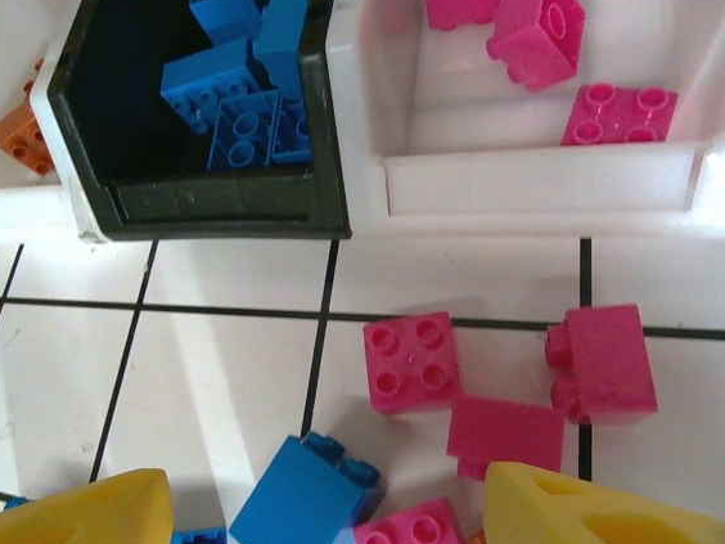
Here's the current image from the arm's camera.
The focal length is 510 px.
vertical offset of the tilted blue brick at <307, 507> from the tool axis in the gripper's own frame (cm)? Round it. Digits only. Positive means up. -6
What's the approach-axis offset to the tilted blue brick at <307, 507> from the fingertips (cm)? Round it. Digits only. 5
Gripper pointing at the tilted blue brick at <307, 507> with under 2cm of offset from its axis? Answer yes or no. No.
